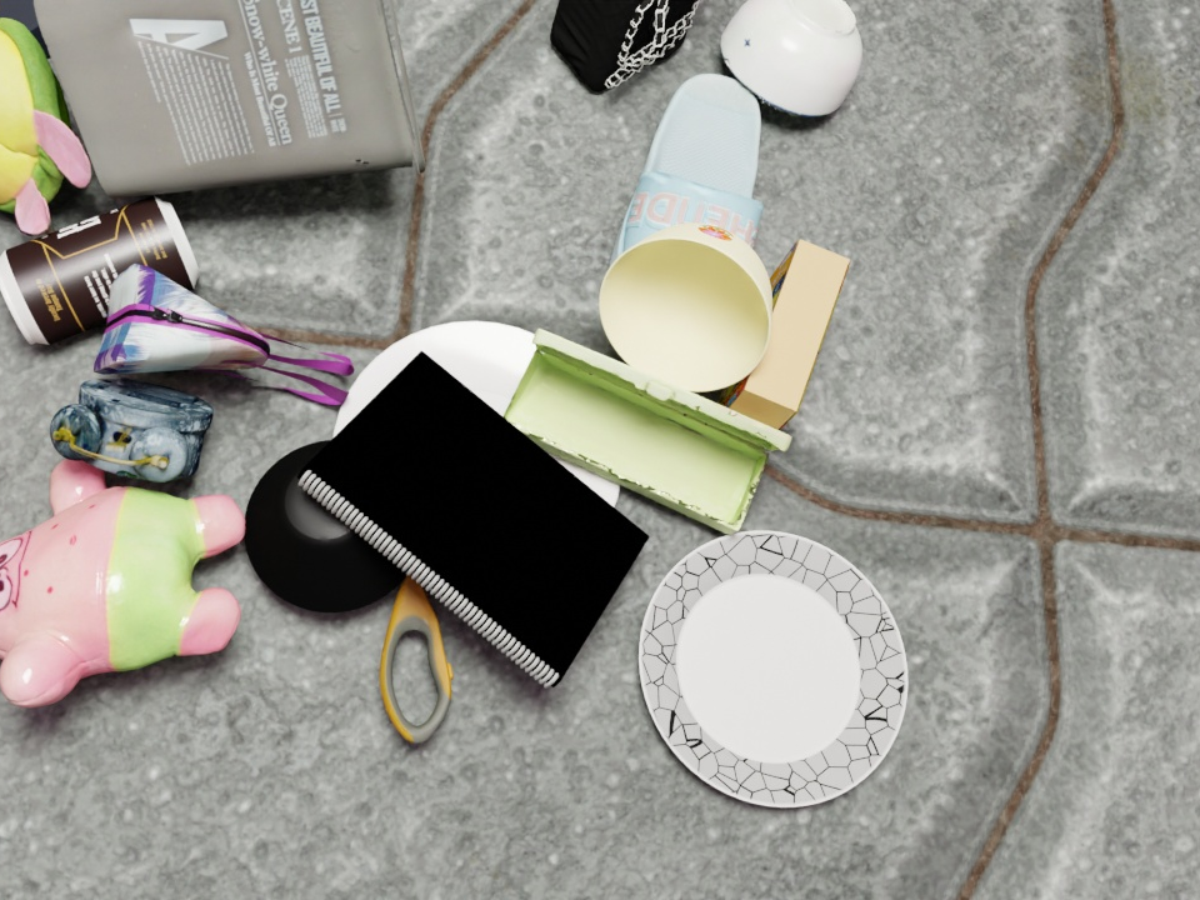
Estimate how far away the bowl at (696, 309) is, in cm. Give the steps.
Opposite edges: (598, 305), (773, 305)
Actual size ≈ 12.0 cm
Size in the image = 773 − 598 = 175 px
Focal length ≈ 1150 px
Distance from the camera = focal length × actual size / size in the image = 1150 × 12.0 / 175 = 78.9 cm
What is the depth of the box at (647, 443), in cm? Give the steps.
Opposite edges: (520, 381), (758, 485)
Actual size ≈ 18.2 cm
Size in the image = √((758 − 520)² + (485 − 381)²) = 260 px
Distance from the camera = focal length × actual size / size in the image = 1150 × 18.2 / 260 = 80.5 cm
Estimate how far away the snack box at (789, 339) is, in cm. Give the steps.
Opposite edges: (821, 247), (752, 419)
Actual size ≈ 13.5 cm
Size in the image = √((821 − 752)² + (419 − 247)²) = 185 px
Distance from the camera = focal length × actual size / size in the image = 1150 × 13.5 / 185 = 83.9 cm
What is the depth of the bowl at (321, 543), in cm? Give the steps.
Opposite edges: (280, 458), (365, 606)
Actual size ≈ 11.4 cm
Size in the image = √((365 − 280)² + (606 − 458)²) = 171 px
Distance from the camera = focal length × actual size / size in the image = 1150 × 11.4 / 171 = 76.7 cm
